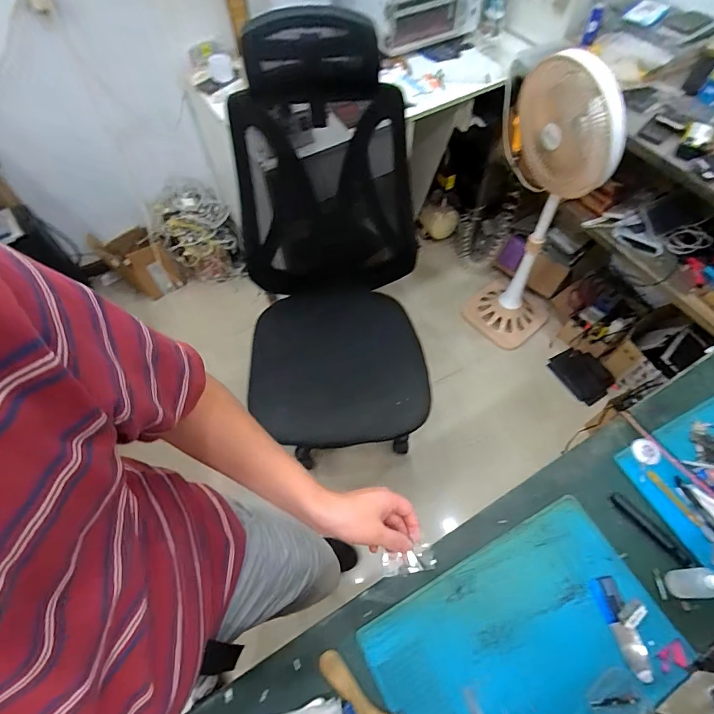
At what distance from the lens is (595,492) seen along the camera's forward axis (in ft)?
2.021

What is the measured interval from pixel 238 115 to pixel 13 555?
3.875ft

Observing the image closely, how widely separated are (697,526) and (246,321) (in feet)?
5.431

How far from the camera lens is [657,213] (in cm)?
126.9

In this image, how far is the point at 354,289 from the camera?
1.354m

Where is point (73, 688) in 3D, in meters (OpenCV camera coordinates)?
(-0.158, 0.184, 0.226)

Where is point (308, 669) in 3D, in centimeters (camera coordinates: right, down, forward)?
(-6.2, 39.9, 51.0)

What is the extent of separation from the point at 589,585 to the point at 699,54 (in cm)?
147.1

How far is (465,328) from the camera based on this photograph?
166.6 centimetres

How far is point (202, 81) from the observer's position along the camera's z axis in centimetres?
123.9

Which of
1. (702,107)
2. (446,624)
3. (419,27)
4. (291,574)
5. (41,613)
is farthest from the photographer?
(419,27)

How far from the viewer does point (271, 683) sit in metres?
0.505

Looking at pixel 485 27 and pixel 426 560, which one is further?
pixel 485 27

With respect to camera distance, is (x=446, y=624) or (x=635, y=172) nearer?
(x=446, y=624)

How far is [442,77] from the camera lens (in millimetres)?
1352

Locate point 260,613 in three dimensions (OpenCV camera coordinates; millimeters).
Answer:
(-140, 373, 588)

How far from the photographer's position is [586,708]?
18.89 inches

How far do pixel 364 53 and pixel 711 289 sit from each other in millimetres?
1079

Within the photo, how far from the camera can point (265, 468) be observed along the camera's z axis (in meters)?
0.427

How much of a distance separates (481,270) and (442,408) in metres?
0.672

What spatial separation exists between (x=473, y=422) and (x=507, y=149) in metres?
0.967

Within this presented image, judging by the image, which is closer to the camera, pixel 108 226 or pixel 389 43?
pixel 389 43

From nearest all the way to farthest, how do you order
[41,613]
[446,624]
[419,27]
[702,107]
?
1. [41,613]
2. [446,624]
3. [702,107]
4. [419,27]
